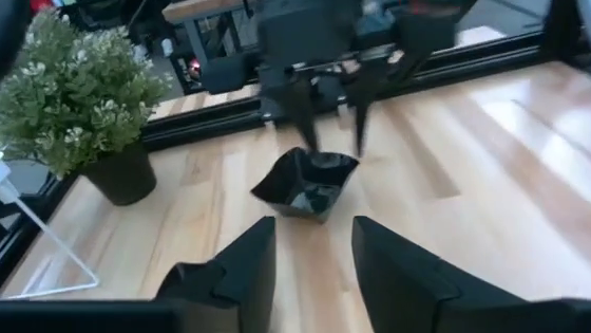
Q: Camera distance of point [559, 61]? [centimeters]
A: Depth: 47.0 centimeters.
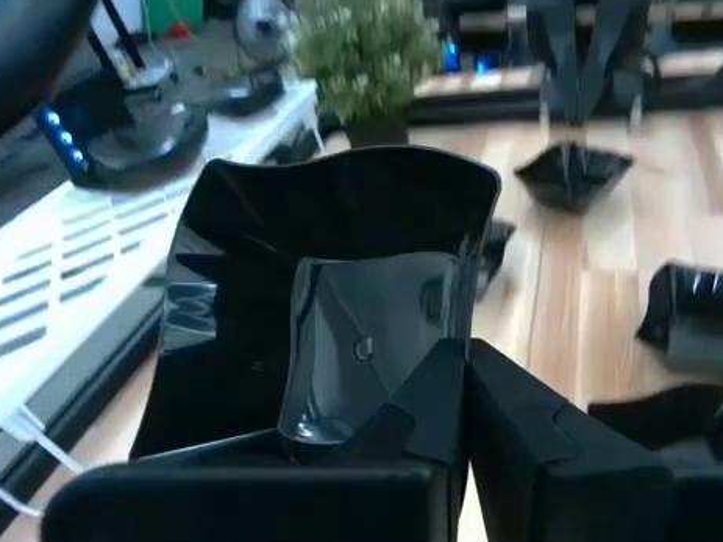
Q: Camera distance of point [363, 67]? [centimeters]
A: Depth: 49.7 centimeters.
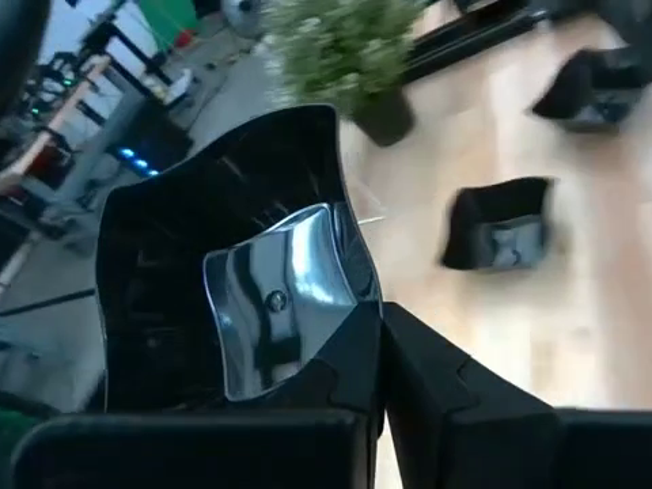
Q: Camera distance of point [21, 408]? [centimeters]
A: Depth: 213.1 centimeters.
